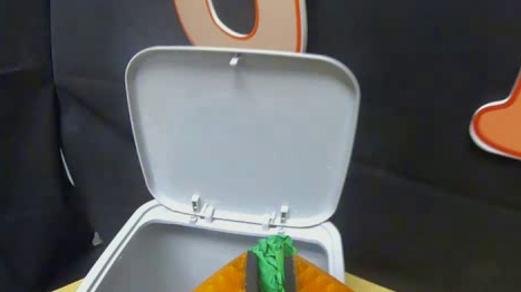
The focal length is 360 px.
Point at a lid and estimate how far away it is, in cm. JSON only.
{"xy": [242, 113], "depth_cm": 28.3}
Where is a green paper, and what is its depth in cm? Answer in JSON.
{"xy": [272, 250], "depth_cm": 13.5}
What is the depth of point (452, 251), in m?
0.373
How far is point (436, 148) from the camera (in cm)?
33.1
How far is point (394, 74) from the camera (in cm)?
32.7
